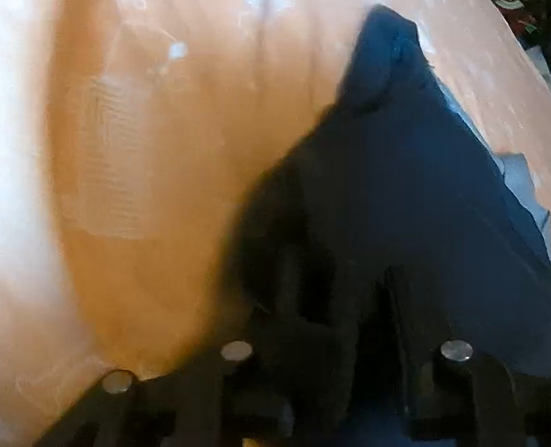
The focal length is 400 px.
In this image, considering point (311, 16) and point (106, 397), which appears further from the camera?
point (311, 16)

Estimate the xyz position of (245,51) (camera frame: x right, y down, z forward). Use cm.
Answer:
(-1.4, -6.9, 15.5)

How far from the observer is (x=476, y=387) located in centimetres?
6.4

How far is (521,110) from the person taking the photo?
0.57m

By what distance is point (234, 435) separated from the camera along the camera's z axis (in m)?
0.07

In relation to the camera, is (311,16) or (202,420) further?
(311,16)

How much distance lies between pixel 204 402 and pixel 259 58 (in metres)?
0.14

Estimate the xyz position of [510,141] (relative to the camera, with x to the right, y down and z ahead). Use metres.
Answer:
(0.300, -0.101, 0.448)

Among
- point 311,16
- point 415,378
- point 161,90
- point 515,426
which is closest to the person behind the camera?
point 515,426

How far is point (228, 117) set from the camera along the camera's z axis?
14.3 cm

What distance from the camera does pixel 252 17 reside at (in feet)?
0.53

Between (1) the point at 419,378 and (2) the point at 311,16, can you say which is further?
(2) the point at 311,16

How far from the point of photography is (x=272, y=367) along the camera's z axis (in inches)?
3.20

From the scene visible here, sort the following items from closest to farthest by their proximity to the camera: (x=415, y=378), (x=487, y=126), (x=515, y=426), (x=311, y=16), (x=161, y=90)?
(x=515, y=426) → (x=415, y=378) → (x=161, y=90) → (x=311, y=16) → (x=487, y=126)

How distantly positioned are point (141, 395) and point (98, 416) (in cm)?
1.1

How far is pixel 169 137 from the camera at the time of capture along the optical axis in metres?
0.12

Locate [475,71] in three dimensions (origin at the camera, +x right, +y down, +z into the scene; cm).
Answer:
(24.6, -18.9, 43.2)

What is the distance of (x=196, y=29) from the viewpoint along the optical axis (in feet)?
0.46

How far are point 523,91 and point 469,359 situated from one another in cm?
79.8

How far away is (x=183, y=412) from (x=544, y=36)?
1.74m

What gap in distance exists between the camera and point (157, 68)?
125 mm

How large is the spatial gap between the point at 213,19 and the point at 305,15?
69 millimetres

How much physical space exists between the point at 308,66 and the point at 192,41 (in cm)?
6.7
